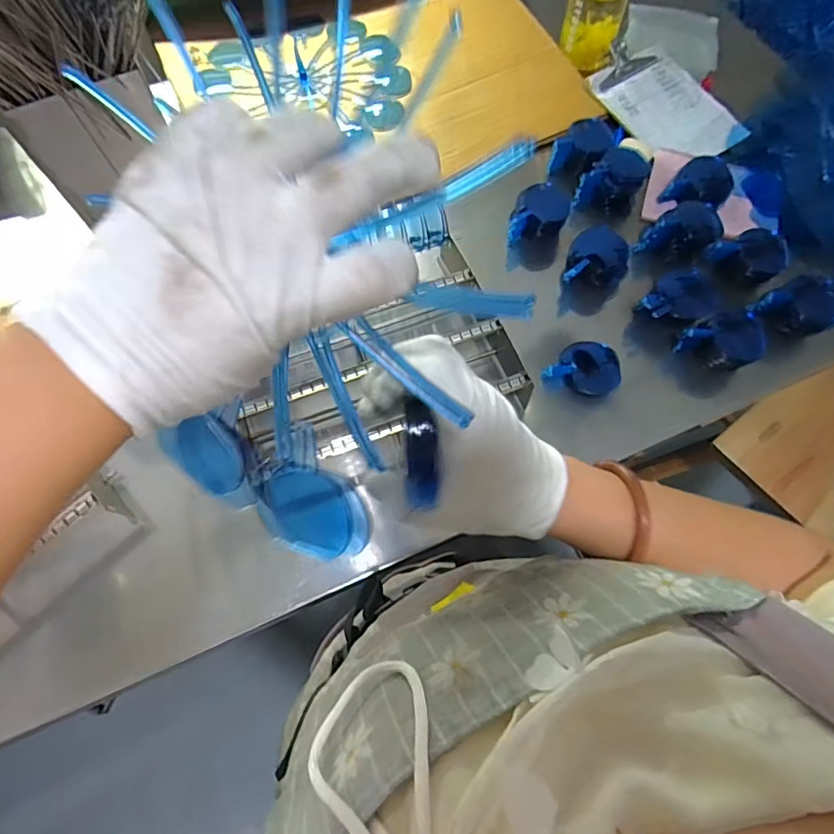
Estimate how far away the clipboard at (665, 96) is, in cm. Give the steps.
Endpoints: (619, 65), (716, 155)
True size: about 20.0 cm
Size in pixels = sqrt((716 - 619)^2 + (155 - 65)^2) = 132 px
Focal length: about 530 px
Distance = focal length * true size / size in pixels = 530 * 20.0 / 132 = 80.3 cm
